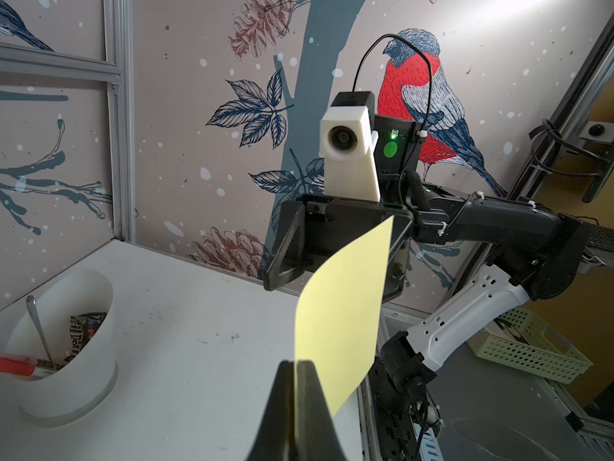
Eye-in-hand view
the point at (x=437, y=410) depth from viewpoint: 54.9 cm
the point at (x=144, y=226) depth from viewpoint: 79.2 cm
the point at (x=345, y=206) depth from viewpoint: 22.1 cm
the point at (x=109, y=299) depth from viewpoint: 37.4 cm
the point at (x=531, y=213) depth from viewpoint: 35.2 cm
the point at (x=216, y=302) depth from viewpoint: 64.4 cm
